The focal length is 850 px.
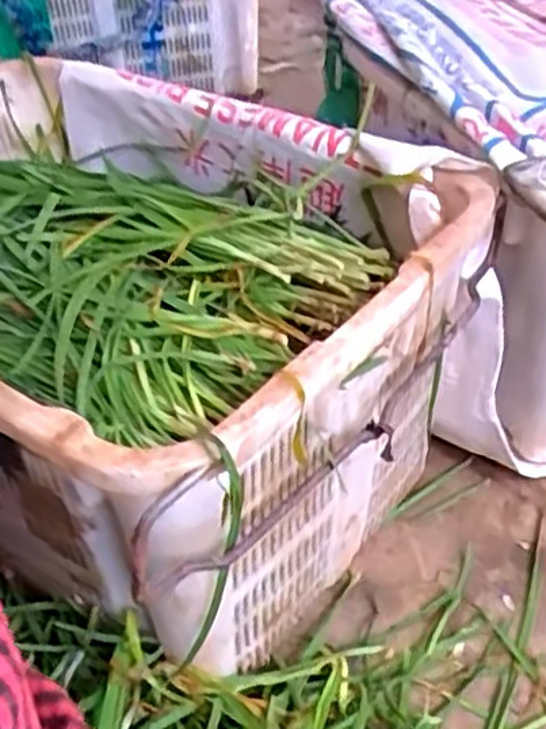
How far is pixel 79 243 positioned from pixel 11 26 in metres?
0.989

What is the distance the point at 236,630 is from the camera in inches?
27.63

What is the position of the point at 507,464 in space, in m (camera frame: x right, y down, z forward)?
(0.262, 0.112, 0.941)

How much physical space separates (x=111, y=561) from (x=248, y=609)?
123mm

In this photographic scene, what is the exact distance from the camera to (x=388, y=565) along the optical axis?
0.890 metres

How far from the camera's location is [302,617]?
81.0cm

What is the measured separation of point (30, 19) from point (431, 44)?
3.063 feet

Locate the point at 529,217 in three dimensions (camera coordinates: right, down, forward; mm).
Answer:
(235, -134, 785)

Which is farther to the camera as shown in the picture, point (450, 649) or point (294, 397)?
point (450, 649)

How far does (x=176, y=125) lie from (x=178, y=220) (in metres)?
0.263

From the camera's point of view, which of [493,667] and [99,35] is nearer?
[493,667]

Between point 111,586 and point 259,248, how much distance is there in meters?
0.306

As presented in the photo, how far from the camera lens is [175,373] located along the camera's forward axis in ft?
2.110

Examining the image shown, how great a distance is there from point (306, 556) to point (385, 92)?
0.552 m

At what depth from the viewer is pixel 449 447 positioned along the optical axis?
99.5cm

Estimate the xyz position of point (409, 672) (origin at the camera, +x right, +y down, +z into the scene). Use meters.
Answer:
(0.127, 0.285, 0.768)

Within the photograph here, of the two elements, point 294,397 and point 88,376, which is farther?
point 88,376

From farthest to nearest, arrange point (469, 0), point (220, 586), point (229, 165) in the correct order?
1. point (469, 0)
2. point (229, 165)
3. point (220, 586)

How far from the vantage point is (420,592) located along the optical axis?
86.9 cm

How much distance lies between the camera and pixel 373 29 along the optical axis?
0.951 meters

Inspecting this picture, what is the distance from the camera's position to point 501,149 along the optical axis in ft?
2.568

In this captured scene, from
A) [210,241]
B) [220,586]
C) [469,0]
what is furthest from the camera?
[469,0]

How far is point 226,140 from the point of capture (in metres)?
0.941
